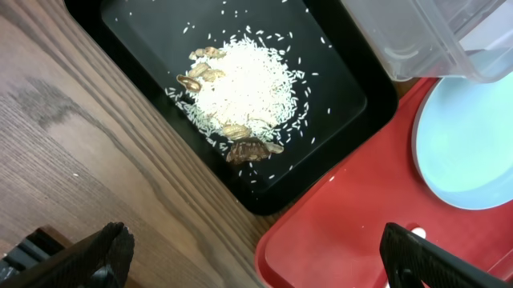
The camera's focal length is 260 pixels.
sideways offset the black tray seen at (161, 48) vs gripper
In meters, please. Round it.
Looks like 0.09 m to the left.

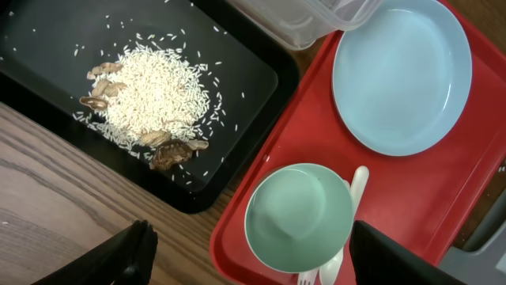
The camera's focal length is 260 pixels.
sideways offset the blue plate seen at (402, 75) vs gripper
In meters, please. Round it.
Looks like 0.18 m to the right.

